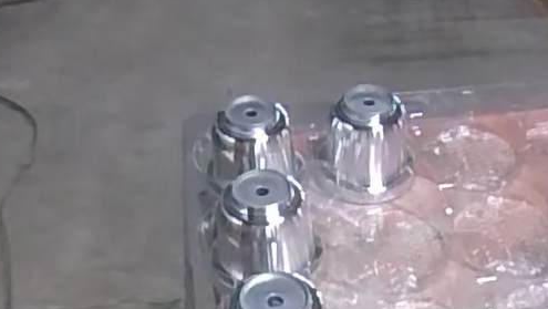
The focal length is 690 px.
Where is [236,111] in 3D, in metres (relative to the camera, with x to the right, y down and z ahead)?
(-0.032, -0.037, 0.623)

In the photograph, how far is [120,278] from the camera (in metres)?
1.50

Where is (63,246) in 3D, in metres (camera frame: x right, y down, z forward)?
(-0.505, 0.225, 1.715)

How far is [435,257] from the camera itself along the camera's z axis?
0.57m

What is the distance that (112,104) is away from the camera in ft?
6.89

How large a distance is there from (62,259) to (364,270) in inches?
48.77

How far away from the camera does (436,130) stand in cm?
71.3

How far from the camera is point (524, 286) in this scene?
21.36 inches

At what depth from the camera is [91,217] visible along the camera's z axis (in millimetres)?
1758

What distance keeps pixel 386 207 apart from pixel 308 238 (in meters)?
0.12

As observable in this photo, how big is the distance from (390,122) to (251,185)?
151 millimetres

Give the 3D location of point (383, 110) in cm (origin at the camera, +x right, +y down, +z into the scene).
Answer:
(9.7, -3.9, 60.8)

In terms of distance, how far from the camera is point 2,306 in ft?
5.10

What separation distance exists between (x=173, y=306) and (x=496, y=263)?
40.47 inches

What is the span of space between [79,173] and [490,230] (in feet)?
4.71

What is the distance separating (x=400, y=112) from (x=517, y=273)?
0.17 m

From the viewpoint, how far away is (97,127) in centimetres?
199.0

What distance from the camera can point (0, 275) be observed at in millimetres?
1631
